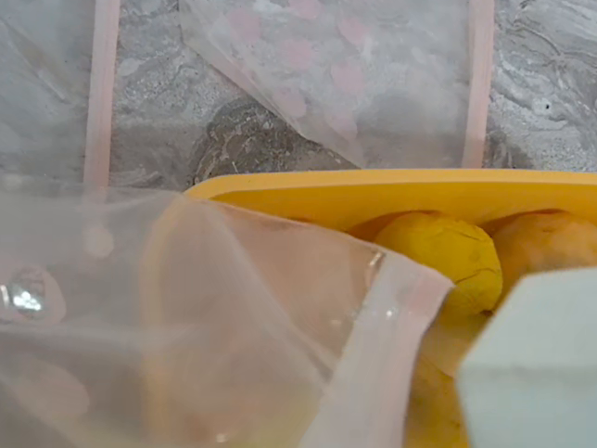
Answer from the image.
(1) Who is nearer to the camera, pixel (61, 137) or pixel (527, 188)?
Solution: Pixel (61, 137)
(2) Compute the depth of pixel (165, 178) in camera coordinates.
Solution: Approximately 33.8 cm
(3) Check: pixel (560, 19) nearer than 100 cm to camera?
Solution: Yes
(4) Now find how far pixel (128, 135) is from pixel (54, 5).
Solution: Approximately 7.9 cm
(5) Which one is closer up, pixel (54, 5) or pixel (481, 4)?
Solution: Pixel (54, 5)
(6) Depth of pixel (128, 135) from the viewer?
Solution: Approximately 33.5 cm
